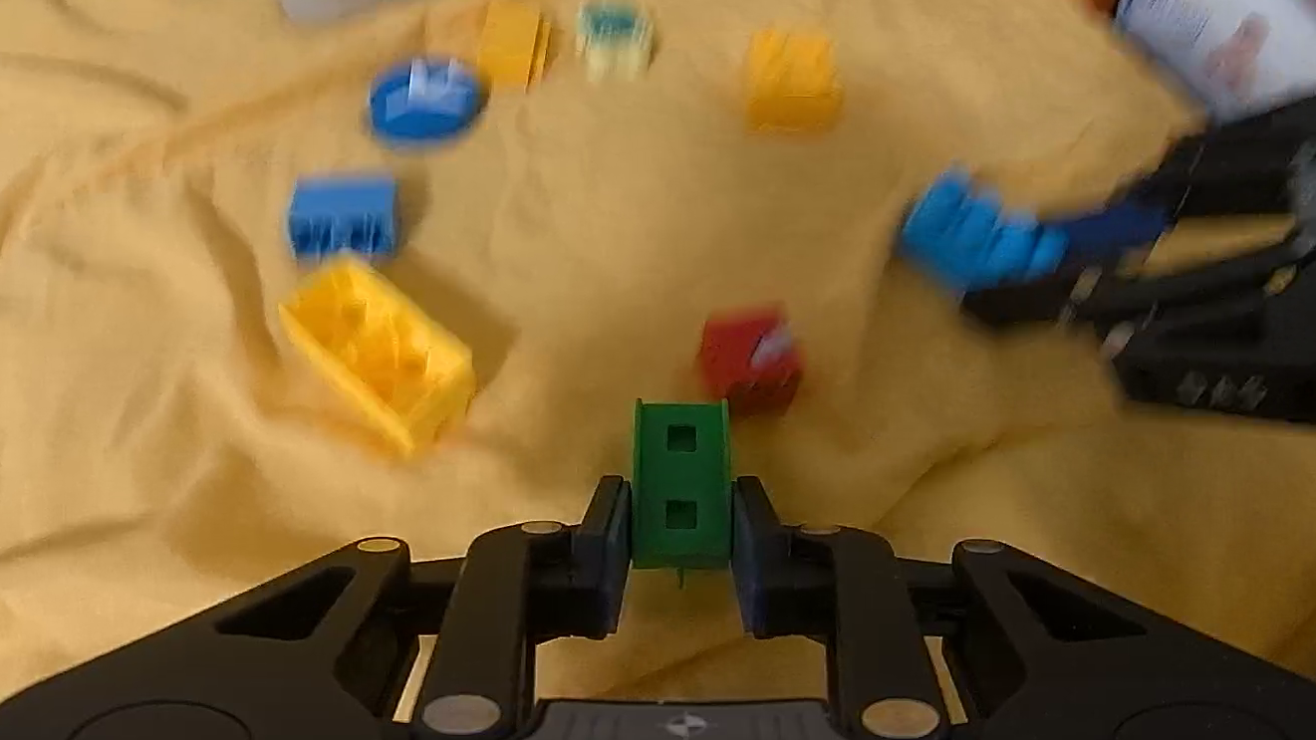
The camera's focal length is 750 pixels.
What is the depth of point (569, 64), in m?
0.261
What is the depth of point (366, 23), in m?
0.272
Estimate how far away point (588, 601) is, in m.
0.097
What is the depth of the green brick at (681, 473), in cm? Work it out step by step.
True size ~ 3.4 cm
Endpoints: (681, 403), (681, 571)
Size in pixels = 571 - 403 = 168 px
Distance from the camera = focal length * true size / size in pixels = 750 * 3.4 / 168 = 15.2 cm
